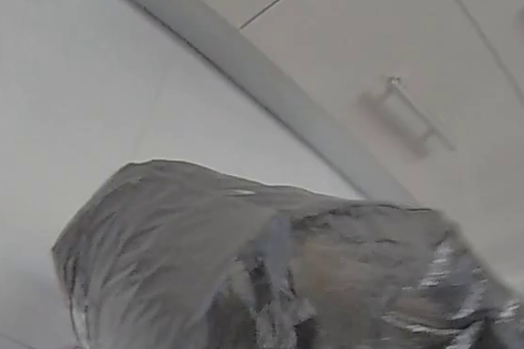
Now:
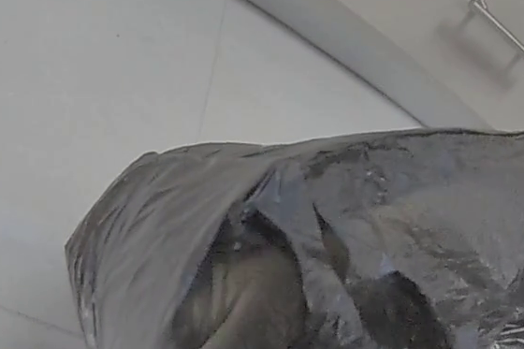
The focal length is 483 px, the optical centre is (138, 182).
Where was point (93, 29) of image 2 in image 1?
[48, 61]
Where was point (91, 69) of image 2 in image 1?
[41, 99]
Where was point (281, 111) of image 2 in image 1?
[209, 154]
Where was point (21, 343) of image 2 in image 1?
out of view
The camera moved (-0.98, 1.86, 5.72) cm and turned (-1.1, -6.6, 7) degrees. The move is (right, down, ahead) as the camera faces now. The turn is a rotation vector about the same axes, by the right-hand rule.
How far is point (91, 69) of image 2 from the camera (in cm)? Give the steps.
In image 1: (41, 99)
Lens distortion: small
Corrected for the turn = (41, 99) rotated by (1.1, 6.6, -7) degrees = (88, 100)
Disparity in y = 100 − 69 = 31 px
Pixels from centre = 100 − 182 = -82 px
Depth = (focal length × move down − pixels from centre × move ahead) ÷ disparity = (483 × 1.86 − (-82) × 5.72) ÷ 31 = (898.38 − (-469.04)) ÷ 31 = 1367.42 ÷ 31 = 44.1 cm
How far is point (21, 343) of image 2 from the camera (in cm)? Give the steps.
In image 1: out of view, so can't triangulate
Depth ≈ 33.5 cm
